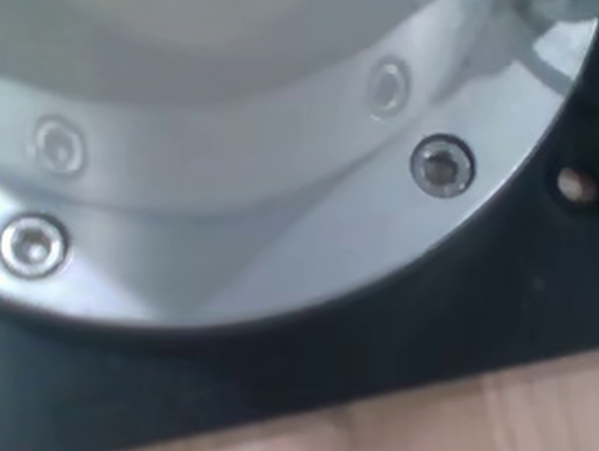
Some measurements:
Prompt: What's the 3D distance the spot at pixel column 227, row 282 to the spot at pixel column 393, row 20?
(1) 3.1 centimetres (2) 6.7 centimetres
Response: 2

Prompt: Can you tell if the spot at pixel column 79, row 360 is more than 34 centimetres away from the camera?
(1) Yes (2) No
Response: 2

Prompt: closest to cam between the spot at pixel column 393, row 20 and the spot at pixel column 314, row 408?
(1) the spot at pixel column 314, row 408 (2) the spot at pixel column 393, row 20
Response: 2

